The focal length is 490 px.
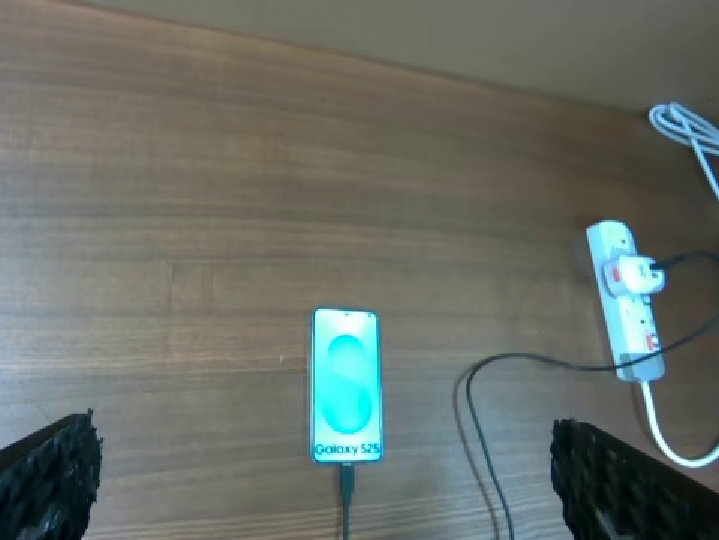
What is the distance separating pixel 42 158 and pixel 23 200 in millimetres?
45

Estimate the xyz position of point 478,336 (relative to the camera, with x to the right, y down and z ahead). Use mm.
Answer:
(133, 75, 556)

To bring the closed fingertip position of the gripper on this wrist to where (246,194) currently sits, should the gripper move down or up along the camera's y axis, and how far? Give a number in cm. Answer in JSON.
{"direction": "up", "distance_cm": 11.3}

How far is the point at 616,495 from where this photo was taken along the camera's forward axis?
0.081 metres

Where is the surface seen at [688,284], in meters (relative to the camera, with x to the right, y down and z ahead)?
(0.475, 0.021, 0.722)

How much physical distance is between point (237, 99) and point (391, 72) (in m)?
0.213

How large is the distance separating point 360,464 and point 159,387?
198 millimetres

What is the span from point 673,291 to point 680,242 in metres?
0.091

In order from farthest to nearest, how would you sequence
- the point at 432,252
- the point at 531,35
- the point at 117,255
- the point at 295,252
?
1. the point at 531,35
2. the point at 432,252
3. the point at 295,252
4. the point at 117,255

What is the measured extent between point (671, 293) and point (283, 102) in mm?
593

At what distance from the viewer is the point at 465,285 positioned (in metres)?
0.570

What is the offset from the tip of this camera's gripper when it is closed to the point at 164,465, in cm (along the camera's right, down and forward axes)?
(-15.8, 13.0, 30.1)

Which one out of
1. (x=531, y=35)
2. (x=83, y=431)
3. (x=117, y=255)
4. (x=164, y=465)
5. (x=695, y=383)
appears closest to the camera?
(x=83, y=431)

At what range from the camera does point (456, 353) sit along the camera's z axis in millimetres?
537

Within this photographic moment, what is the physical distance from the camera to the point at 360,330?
0.495 m

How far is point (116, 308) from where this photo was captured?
42.0cm

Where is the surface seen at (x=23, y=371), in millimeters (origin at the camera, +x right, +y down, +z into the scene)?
(-274, 82, 378)

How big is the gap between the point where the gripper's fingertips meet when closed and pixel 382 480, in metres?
0.405

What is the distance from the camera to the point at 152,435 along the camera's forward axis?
1.310ft

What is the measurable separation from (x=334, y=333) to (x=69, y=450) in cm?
40.4

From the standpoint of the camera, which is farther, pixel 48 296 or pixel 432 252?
pixel 432 252

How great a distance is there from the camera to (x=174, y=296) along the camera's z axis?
1.451 feet

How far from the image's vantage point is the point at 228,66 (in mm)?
542

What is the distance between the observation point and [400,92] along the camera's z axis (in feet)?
2.057

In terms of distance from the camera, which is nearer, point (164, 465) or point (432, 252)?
point (164, 465)

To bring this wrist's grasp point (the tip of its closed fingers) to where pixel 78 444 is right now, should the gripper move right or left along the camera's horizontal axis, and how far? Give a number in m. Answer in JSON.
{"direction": "left", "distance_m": 0.046}

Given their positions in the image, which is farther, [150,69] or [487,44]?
[487,44]
